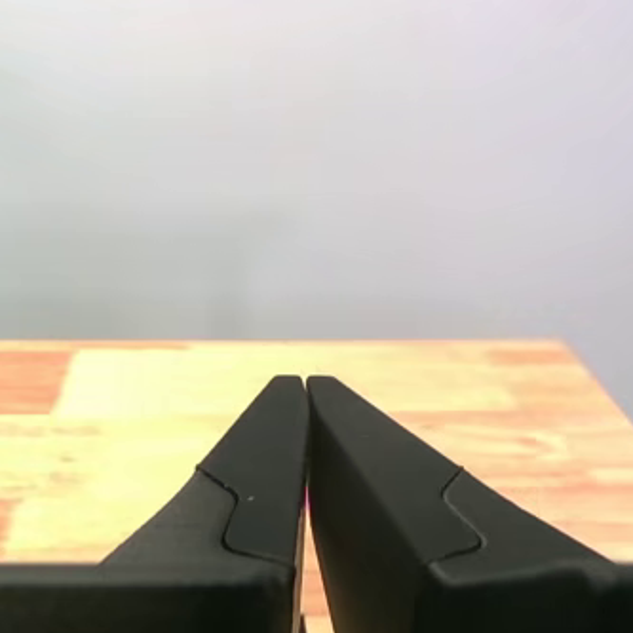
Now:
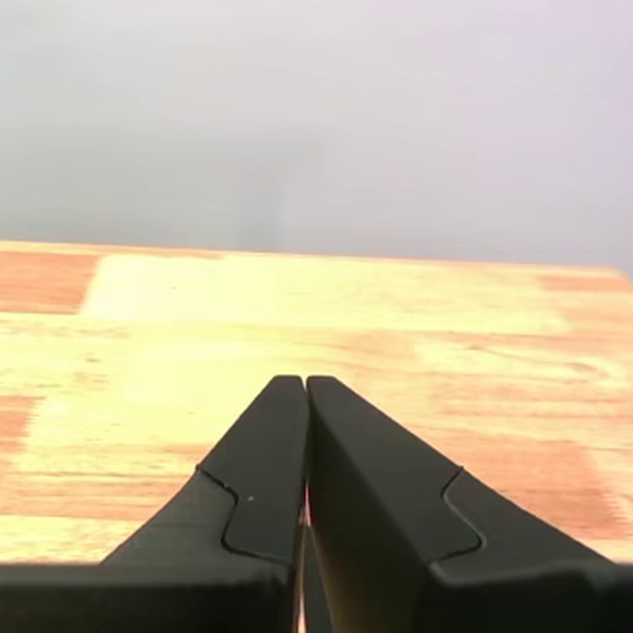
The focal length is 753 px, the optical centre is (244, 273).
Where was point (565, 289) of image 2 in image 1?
[512, 364]
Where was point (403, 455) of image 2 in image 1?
on the gripper
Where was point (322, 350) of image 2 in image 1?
hidden
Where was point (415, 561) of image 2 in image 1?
on the gripper
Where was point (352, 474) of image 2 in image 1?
on the gripper
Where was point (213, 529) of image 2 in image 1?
on the gripper
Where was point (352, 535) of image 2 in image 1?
on the gripper
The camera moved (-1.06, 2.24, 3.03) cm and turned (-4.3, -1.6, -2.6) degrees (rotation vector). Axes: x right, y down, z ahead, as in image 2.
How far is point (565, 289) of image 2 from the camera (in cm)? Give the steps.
In image 1: (512, 364)
Lens distortion: small
With the camera's turn undone = (512, 364) rotated by (4.3, 1.6, 2.6) degrees = (531, 320)
Parallax in x = 531 - 565 = -34 px
Pixels from centre = 531 - 244 = 287 px
Depth = (focal length * move right - pixels from centre * move ahead) / parallax = (753 * (-1.06) - 287 * 3.03) / (-34) = (-798.18 - 869.61) / (-34) = -1667.79 / (-34) = 49.1 cm
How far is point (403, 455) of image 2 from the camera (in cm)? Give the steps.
In image 1: it moves with the camera, so can't triangulate
Estimated depth ~ 7.8 cm
